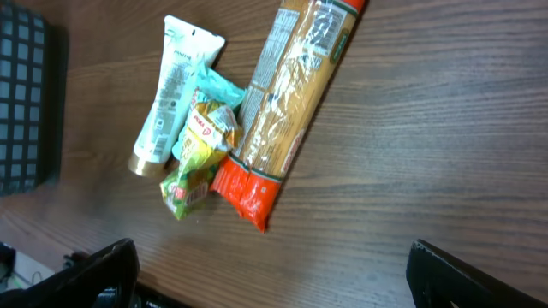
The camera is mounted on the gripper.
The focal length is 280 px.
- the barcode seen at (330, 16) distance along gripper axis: 21.3 centimeters.
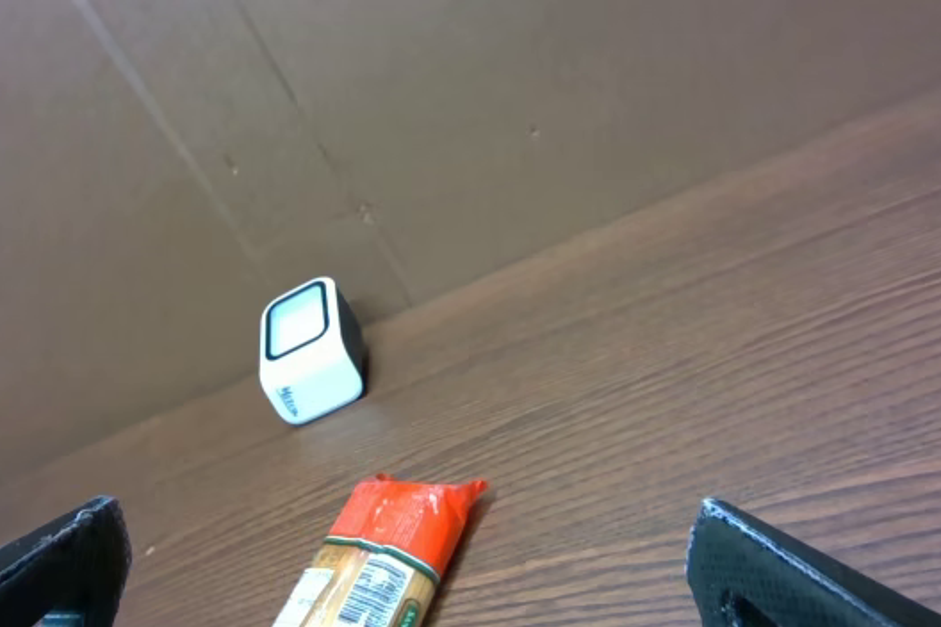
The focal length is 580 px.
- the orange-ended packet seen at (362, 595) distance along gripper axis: 13.6 centimeters.
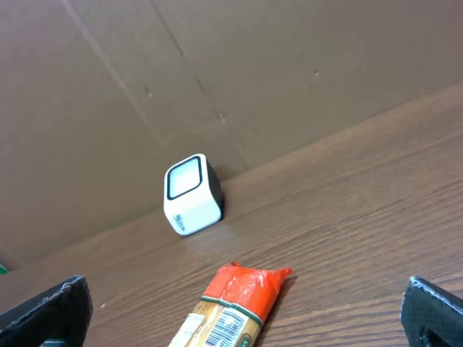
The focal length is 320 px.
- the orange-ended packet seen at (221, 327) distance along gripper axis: 13.9 centimeters.
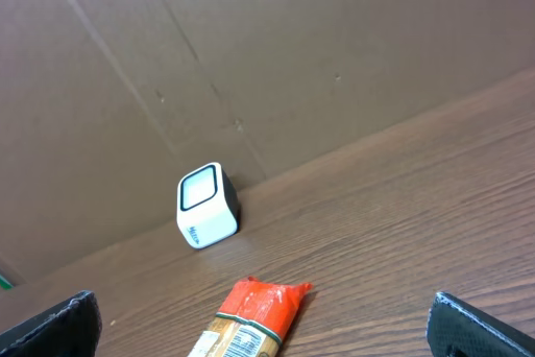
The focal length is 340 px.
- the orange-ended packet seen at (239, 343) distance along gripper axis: 14.1 centimeters.
